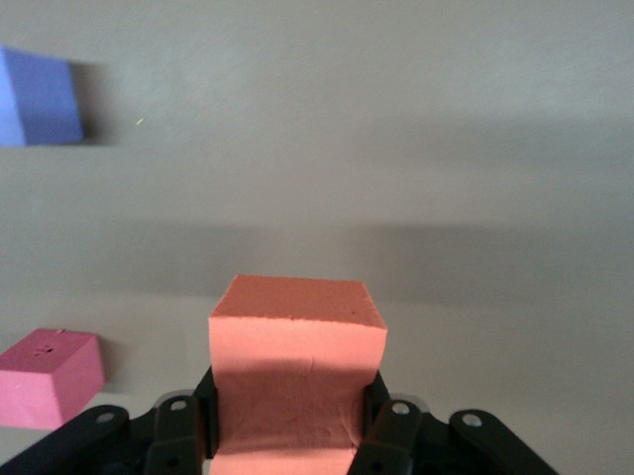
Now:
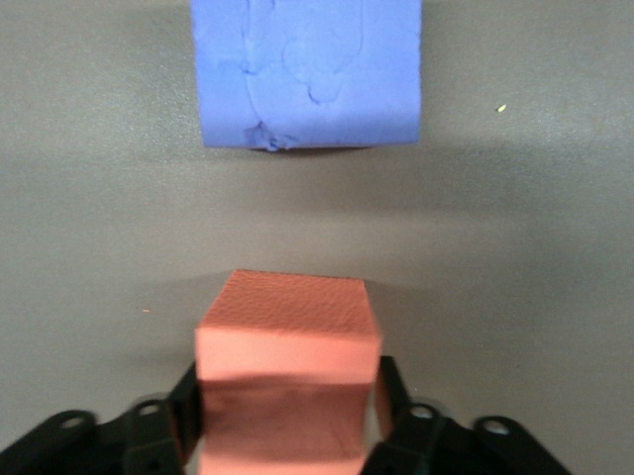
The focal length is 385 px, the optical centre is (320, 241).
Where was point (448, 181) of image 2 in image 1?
[119, 159]
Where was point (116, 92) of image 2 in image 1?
out of view
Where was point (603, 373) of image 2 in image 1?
[230, 274]
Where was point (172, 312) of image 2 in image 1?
out of view
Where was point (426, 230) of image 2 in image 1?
[113, 186]
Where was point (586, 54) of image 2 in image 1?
[178, 91]
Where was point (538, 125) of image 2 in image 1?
[161, 129]
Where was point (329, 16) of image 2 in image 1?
out of view
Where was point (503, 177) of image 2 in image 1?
[148, 157]
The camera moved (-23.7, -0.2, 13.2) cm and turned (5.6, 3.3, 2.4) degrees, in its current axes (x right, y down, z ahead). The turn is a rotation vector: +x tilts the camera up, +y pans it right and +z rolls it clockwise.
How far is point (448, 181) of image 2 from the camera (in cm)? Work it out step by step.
Same point in image 1: (119, 159)
Lens distortion: small
Corrected for the turn = (119, 159) rotated by (-5.6, -3.3, -2.4) degrees = (91, 205)
Parallax in x = 91 - 448 = -357 px
Pixels from centre = 91 - 320 = -229 px
Depth = (focal length × move right - pixels from centre × move ahead) / parallax = (385 × (-23.7) - (-229) × 13.2) / (-357) = (-9124.5 - (-3022.8)) / (-357) = -6101.7 / (-357) = 17.1 cm
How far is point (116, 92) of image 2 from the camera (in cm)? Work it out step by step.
Same point in image 1: out of view, so can't triangulate
Estimated depth ≈ 16.1 cm
